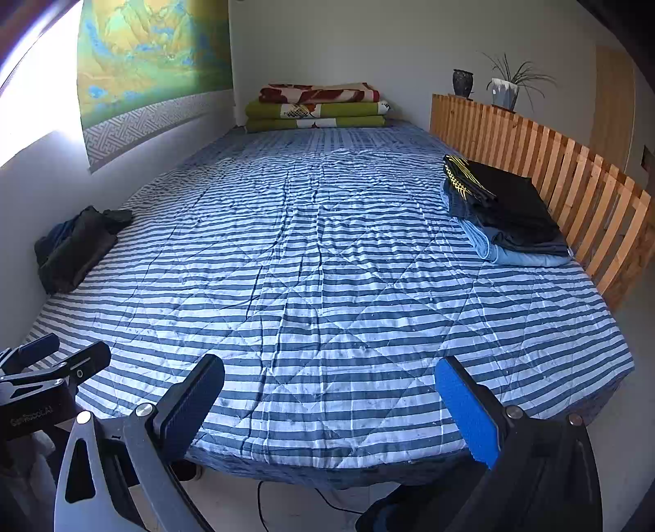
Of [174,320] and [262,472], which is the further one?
[174,320]

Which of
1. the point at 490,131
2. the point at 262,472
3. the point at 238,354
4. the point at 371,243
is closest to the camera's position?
the point at 262,472

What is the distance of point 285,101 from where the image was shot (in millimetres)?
1317

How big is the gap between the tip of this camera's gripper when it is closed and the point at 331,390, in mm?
144

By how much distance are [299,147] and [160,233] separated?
2.223 ft

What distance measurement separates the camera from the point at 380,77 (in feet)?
4.265

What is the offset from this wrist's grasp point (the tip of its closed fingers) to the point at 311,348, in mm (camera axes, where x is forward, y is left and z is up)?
(163, 18, -34)

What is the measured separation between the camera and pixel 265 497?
23.09 inches

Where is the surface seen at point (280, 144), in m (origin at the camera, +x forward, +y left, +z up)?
(1.022, 0.210, 0.661)

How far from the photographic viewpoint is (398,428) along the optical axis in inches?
8.55

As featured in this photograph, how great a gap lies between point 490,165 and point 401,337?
101.3cm

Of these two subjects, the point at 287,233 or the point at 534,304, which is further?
the point at 287,233

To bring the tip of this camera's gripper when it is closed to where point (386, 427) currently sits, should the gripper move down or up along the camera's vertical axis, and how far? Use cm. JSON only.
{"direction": "down", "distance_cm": 10.2}

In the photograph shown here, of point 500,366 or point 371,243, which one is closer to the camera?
point 500,366

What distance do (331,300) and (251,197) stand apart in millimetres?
400

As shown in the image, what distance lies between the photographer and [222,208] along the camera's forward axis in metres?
0.569

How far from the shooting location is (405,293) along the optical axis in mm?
346

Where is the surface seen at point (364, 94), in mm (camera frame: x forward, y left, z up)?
(1282, -254, 1259)

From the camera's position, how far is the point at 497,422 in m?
0.063

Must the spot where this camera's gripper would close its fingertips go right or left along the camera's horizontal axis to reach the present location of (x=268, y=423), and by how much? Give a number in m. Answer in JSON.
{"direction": "left", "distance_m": 0.059}

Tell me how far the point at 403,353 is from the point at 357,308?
0.087 meters

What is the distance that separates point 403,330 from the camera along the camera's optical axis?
0.992 ft

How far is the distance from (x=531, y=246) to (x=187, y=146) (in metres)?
1.522

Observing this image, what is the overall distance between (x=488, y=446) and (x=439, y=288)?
31.3cm

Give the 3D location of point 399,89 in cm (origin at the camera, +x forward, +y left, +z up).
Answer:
(133.9, -52.7, 141.9)

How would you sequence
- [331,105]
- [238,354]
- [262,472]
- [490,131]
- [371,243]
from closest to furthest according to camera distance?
[262,472] → [238,354] → [371,243] → [490,131] → [331,105]

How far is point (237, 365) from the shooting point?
0.910ft
